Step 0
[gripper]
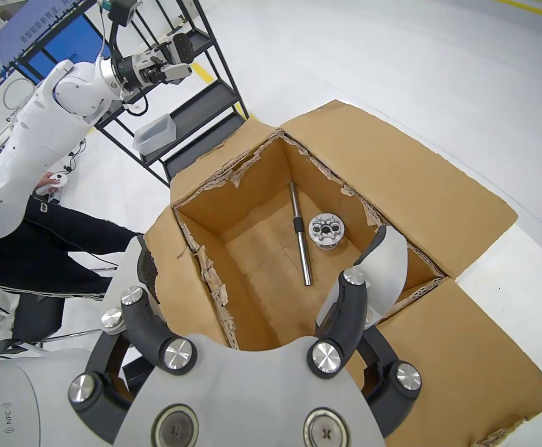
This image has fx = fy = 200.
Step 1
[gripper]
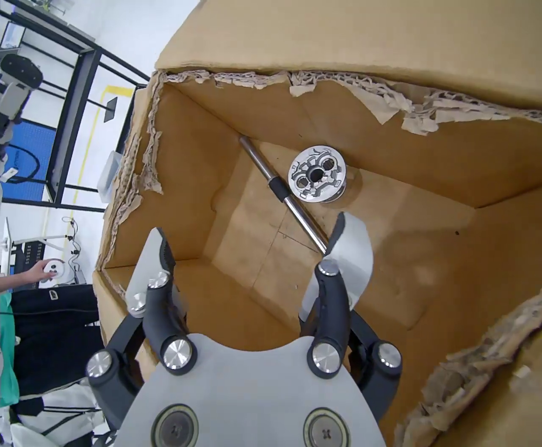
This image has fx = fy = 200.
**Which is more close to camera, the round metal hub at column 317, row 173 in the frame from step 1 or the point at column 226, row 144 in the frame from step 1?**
round metal hub at column 317, row 173 in the frame from step 1

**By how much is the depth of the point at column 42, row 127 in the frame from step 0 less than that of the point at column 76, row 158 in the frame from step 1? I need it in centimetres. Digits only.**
215

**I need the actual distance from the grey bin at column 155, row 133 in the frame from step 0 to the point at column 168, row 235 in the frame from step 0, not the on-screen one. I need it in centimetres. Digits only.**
128

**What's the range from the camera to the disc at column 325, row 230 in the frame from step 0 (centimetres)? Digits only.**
36

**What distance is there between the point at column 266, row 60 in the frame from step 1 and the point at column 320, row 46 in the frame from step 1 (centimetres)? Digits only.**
3

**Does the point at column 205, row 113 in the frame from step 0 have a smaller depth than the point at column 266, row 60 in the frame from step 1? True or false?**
false

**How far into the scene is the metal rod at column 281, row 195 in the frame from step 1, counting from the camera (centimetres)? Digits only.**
28

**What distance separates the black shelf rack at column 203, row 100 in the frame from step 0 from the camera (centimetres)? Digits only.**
138

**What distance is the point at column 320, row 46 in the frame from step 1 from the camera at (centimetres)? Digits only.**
10

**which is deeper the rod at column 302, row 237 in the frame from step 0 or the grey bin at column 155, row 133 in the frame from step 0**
grey bin

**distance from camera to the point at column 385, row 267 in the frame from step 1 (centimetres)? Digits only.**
22

